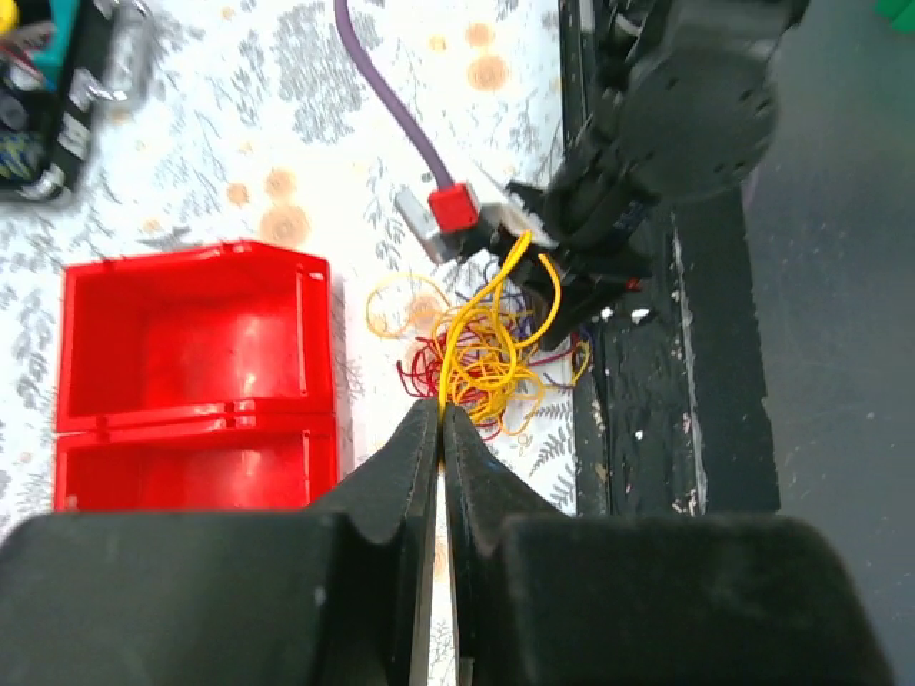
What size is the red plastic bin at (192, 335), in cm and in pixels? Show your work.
Physical size ≈ 18.3 cm
Opposite edges: (61, 344), (329, 324)
Size in pixels = √((329 - 61)² + (344 - 324)²) = 269 px
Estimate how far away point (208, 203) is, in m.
0.484
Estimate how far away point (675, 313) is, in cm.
43.5
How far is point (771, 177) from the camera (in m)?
0.448
